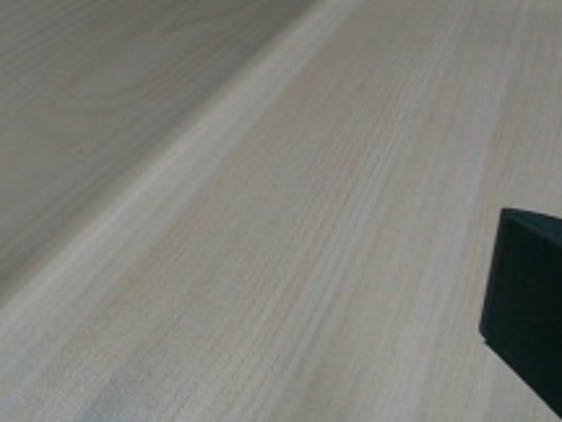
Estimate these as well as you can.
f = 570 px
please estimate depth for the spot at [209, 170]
9.4 inches.
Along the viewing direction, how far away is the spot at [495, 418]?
7.0 inches.
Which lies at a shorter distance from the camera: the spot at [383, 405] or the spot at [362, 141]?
The spot at [383, 405].
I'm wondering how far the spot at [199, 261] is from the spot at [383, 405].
2.9 inches.
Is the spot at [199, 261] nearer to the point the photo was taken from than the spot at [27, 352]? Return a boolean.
False
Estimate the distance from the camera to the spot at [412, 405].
6.9 inches.
